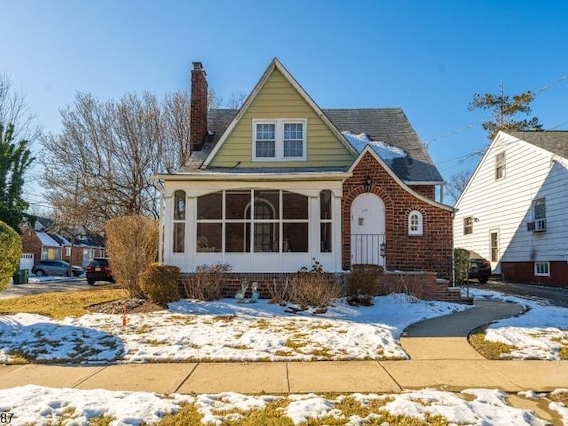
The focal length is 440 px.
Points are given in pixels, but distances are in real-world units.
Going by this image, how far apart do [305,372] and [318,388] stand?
665 mm

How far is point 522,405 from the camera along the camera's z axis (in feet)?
15.4

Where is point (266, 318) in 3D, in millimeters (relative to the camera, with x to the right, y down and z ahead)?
(-380, 2279, 9506)

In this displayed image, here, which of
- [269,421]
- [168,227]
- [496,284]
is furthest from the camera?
[496,284]

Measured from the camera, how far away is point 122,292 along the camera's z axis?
15.6 meters

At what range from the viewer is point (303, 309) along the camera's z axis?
1027 centimetres

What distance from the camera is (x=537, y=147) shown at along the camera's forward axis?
1890 cm

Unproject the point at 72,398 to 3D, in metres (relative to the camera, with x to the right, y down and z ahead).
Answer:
(-2.25, 1.97, 4.66)

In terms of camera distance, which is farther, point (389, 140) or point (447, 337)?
point (389, 140)

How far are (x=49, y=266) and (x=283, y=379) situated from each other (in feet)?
119

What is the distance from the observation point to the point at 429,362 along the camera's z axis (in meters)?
6.37

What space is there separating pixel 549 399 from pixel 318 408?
2.63 metres

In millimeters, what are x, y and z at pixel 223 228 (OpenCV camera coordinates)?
(-1731, 441, 12559)

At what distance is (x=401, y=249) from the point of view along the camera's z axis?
13.2 metres

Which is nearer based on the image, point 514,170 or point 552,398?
point 552,398

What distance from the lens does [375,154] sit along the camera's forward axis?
13410mm

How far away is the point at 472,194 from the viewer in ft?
81.7

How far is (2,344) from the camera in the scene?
7.51 m

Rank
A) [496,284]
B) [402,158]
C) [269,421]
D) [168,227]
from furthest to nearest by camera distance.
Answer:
[496,284] → [402,158] → [168,227] → [269,421]

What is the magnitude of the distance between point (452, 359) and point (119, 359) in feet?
16.2

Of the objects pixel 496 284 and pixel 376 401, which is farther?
pixel 496 284

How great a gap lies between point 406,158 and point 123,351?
38.9 ft

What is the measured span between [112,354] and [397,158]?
11.8 meters
